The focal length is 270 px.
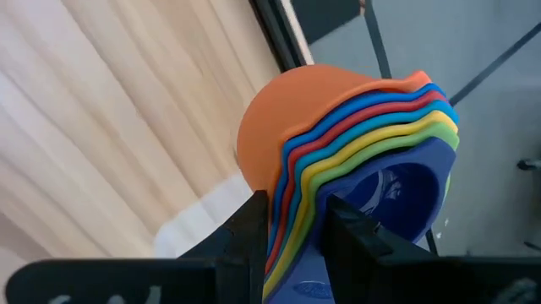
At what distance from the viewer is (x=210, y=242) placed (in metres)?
0.065

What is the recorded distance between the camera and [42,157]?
20.1cm

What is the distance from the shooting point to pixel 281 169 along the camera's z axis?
0.319 ft

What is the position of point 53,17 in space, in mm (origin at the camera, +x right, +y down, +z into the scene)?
(-149, -95, 190)

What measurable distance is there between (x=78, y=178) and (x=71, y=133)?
36 millimetres

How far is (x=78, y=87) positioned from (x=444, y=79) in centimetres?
219.6

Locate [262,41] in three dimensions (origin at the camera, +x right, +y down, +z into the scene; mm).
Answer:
(-6, -108, 265)

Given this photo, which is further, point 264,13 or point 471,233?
point 471,233

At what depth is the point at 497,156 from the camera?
2418 millimetres

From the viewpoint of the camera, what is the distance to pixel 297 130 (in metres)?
0.098

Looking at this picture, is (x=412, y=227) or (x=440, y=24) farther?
(x=440, y=24)

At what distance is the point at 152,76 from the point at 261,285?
0.200 m

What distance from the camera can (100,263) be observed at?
0.035 metres

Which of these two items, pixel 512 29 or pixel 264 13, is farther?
pixel 512 29

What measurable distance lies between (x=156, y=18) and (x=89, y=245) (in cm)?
19.4

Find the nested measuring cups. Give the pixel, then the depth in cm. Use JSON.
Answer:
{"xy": [339, 144], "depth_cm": 9.3}

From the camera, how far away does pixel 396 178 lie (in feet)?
0.376

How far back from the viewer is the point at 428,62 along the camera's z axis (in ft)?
5.785
